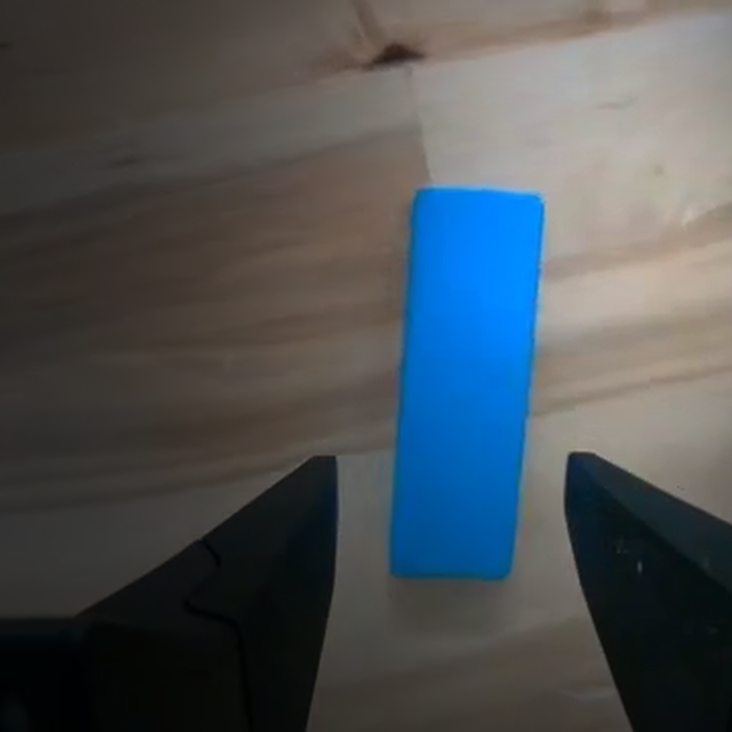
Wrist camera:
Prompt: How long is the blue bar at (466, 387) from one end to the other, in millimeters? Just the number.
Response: 76

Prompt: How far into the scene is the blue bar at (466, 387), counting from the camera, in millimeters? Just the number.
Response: 128

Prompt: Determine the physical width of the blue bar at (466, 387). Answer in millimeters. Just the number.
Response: 26

